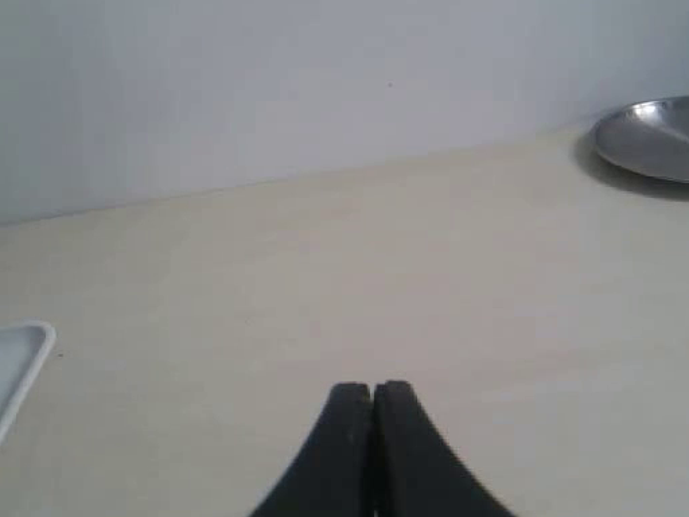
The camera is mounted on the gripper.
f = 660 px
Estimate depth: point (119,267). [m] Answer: Maybe 0.563 meters.
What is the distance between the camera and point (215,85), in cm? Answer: Roughly 62.2 centimeters from the viewpoint.
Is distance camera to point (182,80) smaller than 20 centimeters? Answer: No
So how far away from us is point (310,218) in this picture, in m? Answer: I'd estimate 0.595 meters.
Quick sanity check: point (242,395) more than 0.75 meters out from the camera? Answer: No
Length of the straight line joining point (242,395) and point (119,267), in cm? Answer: Best guess: 21.5 centimeters.
